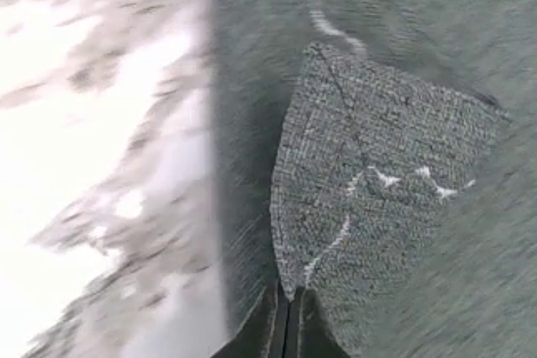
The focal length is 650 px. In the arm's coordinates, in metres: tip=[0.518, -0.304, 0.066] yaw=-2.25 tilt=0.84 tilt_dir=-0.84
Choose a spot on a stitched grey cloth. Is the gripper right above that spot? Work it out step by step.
Stitched grey cloth: pixel (379, 147)
Where the gripper would land: (277, 284)
Offset right in the image: about 0.028 m
Offset up in the image: about 0.038 m
Image right, in the arm's axes = (cos(yaw), sin(yaw)) = (cos(-2.25), sin(-2.25)) = (-0.628, -0.778)
Image up, in the arm's axes = (-sin(yaw), cos(yaw)) = (0.778, -0.628)
Move = offset right * image right + offset up * image up = 0.028 * (-0.628, -0.778) + 0.038 * (0.778, -0.628) = (0.012, -0.046) m
Target = tip + move = (0.518, -0.304) + (0.012, -0.046) = (0.530, -0.350) m
Distance to move = sqrt(0.012^2 + (-0.046)^2) = 0.048 m
Lined up (within 0.02 m)? 0.048 >= 0.02, so no
